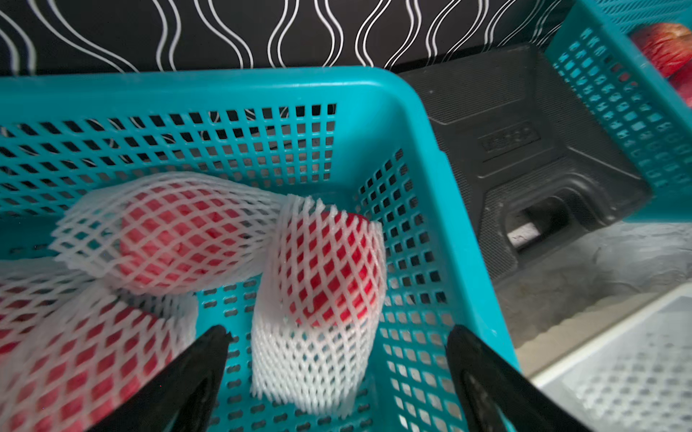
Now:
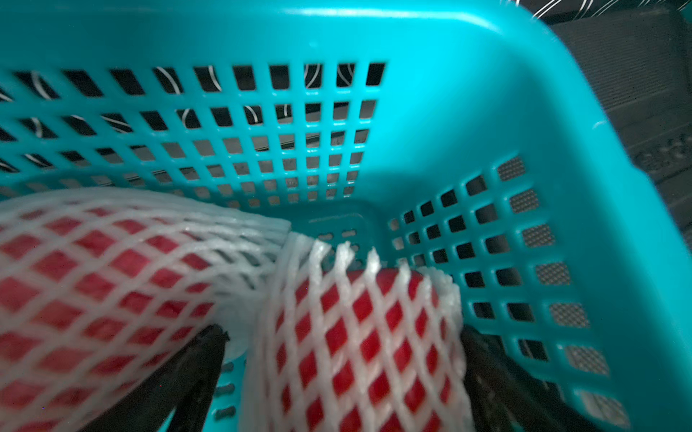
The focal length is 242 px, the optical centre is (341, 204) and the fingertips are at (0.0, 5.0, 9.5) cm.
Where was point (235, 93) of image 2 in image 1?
[262, 120]
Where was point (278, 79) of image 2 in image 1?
[282, 113]
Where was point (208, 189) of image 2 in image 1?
[241, 174]
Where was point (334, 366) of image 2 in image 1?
[310, 256]
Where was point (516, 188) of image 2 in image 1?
[401, 164]
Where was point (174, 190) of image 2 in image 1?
[222, 175]
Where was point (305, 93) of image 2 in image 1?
[296, 119]
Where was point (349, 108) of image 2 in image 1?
[320, 125]
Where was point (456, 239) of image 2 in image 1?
[382, 197]
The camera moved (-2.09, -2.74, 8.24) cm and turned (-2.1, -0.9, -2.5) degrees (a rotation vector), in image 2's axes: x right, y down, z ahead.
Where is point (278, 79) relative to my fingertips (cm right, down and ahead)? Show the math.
Match in image 1: (282, 113)
Lens distortion: small, but non-square pixels can throw off triangulation
Depth ≈ 9.2 cm
Right of the camera ≈ -2.4 cm
Down from the camera ≈ -4.5 cm
From the fingertips = (right, down, depth) − fingertips = (-2.4, -4.5, 9.2) − (0.0, 5.0, 9.5) = (-2.4, -9.5, -0.3) cm
Would closing now pinch that exact spot? no
